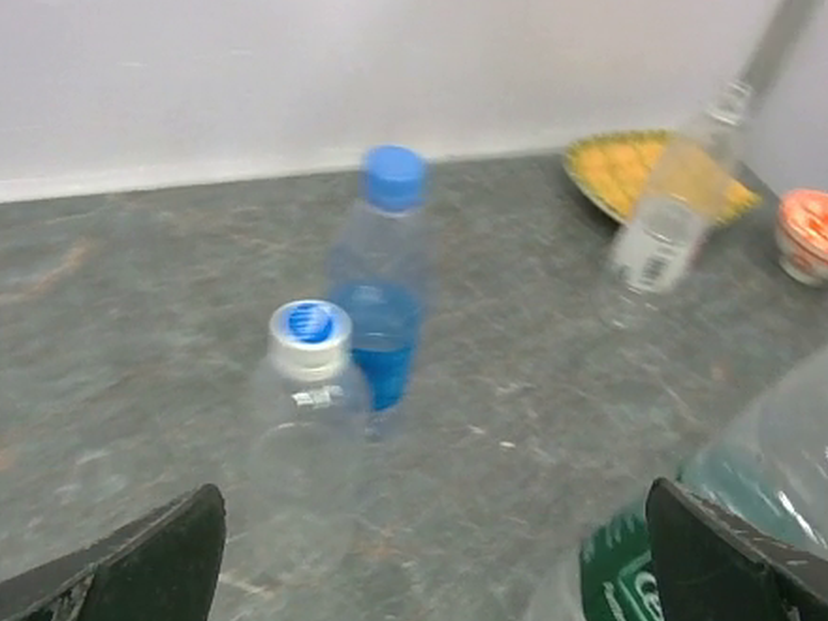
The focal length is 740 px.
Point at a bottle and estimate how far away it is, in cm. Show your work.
Pixel: (381, 258)
Endpoints: (328, 289), (428, 289)
Size in pixels = 428 - 328 = 100 px
True size: about 6.0 cm
Depth = focal length * true size / size in pixels = 740 * 6.0 / 100 = 44.4 cm
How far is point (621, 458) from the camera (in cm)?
58.0
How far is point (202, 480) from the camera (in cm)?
49.7
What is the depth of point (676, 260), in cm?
60.0
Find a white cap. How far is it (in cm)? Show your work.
Pixel: (309, 332)
Endpoints: (306, 381), (312, 300)
Size in pixels = sqrt((312 - 306)^2 + (381 - 300)^2) = 81 px
True size: about 3.5 cm
Depth = focal length * true size / size in pixels = 740 * 3.5 / 81 = 32.0 cm
